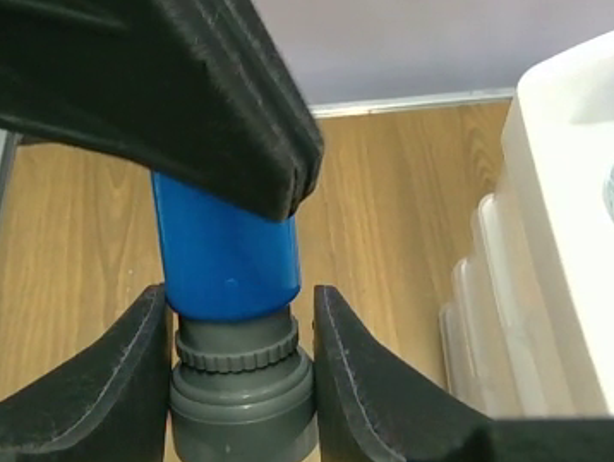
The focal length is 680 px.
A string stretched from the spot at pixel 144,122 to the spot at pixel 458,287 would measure thirty-two centimetres.
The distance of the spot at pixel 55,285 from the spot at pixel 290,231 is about forty-one centimetres.
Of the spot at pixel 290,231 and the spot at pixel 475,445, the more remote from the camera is the spot at pixel 290,231.
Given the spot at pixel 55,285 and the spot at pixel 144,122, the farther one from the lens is the spot at pixel 55,285.
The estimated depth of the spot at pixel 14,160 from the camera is fifty-six centimetres.
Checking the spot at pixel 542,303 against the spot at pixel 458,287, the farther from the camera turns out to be the spot at pixel 458,287.
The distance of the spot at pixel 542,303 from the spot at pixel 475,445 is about twenty-four centimetres.
